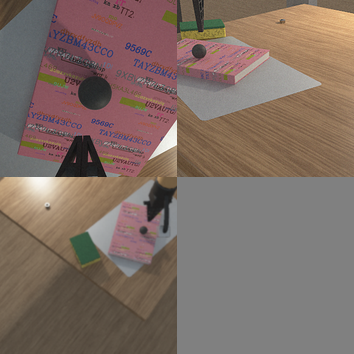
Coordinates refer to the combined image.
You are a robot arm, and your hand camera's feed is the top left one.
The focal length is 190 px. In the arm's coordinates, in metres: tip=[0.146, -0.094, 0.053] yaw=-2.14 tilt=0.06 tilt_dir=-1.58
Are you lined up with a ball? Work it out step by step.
Ball: at (94, 92)
Where the gripper would land: (82, 95)
Offset right in the image ≈ 0.011 m
Offset up in the image ≈ 0.019 m
Image right, in the arm's axes = (cos(yaw), sin(yaw)) = (cos(-2.14), sin(-2.14)) = (-0.539, -0.842)
Image up, in the arm's axes = (-sin(yaw), cos(yaw)) = (0.842, -0.539)
Move = offset right × image right + offset up × image up = 0.011 × (-0.539, -0.842) + 0.019 × (0.842, -0.539) = (0.010, -0.020) m
New position = tip + move = (0.146, -0.094) + (0.010, -0.020) = (0.156, -0.114) m
Length of the move = √(0.010² + (-0.020)²) = 0.022 m
Lined up (within 0.02 m)? 0.022 ≥ 0.02, so no
